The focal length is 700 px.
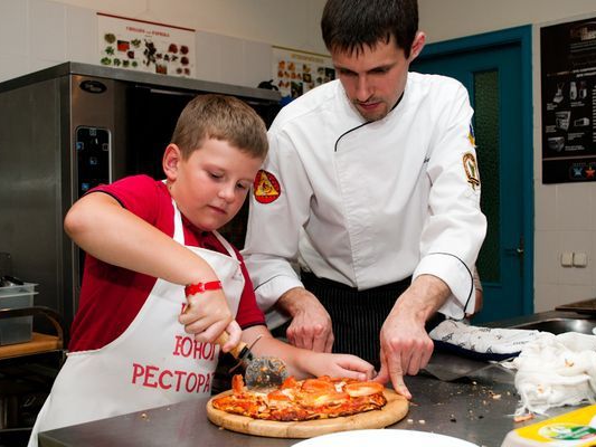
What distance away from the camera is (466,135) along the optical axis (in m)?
1.64

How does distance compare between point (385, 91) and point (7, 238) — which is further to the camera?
point (7, 238)

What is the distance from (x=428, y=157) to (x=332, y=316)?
1.51ft

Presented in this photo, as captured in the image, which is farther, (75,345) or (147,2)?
(147,2)

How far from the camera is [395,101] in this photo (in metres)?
1.65

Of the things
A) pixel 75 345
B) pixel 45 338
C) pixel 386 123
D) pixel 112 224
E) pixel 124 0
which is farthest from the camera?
pixel 124 0

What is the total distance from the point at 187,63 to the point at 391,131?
240 centimetres

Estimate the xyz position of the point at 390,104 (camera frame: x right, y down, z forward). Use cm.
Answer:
(21, -27, 162)

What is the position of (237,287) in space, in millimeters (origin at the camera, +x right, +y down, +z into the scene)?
(-129, 137, 1503)

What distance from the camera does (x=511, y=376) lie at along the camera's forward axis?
135cm

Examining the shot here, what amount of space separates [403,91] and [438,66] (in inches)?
119

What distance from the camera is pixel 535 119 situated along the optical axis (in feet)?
13.0

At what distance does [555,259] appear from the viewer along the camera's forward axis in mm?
3871

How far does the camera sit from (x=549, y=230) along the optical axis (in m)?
3.90

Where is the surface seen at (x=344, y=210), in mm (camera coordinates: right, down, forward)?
(113, -31, 1688)

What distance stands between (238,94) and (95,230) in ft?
5.97

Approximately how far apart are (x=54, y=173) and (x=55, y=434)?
162 cm

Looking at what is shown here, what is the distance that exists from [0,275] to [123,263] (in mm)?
1719

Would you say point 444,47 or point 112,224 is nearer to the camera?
point 112,224

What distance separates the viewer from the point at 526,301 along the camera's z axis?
3973 millimetres

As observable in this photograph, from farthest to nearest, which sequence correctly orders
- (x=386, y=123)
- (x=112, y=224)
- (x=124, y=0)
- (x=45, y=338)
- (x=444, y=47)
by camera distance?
1. (x=444, y=47)
2. (x=124, y=0)
3. (x=45, y=338)
4. (x=386, y=123)
5. (x=112, y=224)

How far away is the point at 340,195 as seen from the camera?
1.69 m

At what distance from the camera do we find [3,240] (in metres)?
2.73
